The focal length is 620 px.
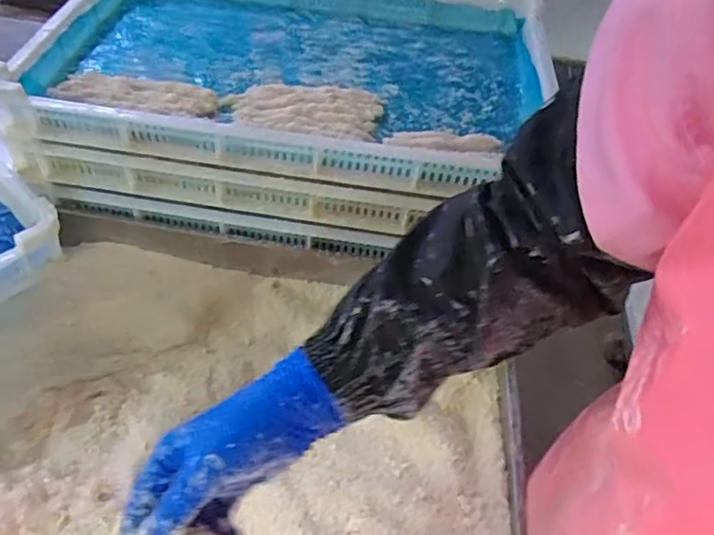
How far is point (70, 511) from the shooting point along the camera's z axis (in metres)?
0.51

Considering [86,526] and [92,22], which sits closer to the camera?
[86,526]

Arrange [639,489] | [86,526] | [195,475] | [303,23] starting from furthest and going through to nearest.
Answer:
[303,23] → [86,526] → [195,475] → [639,489]

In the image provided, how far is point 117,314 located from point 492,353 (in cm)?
43.6

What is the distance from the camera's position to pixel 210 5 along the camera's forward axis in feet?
2.83

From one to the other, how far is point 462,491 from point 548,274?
0.24 m

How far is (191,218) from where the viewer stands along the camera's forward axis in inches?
26.78

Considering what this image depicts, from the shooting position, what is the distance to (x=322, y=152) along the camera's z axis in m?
0.61

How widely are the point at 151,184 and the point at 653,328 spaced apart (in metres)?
0.52

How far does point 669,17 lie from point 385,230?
43.2 centimetres

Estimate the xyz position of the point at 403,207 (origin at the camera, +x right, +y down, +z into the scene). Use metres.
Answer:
(0.046, -0.063, 0.641)

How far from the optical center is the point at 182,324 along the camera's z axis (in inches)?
26.80

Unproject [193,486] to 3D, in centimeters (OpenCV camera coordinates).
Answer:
(-9.9, 13.1, 37.1)

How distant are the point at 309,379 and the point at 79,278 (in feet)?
1.38

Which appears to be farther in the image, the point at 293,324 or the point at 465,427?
the point at 293,324

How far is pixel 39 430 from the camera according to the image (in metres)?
0.56

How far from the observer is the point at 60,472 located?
21.29 inches

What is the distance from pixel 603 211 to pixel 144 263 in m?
0.54

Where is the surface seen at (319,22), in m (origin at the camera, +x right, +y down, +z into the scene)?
(-0.055, -0.348, 0.857)

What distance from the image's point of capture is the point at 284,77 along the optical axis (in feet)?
2.40

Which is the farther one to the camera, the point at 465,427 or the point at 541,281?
the point at 465,427

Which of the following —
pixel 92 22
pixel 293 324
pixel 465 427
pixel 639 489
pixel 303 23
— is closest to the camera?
pixel 639 489

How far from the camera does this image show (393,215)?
25.68 inches
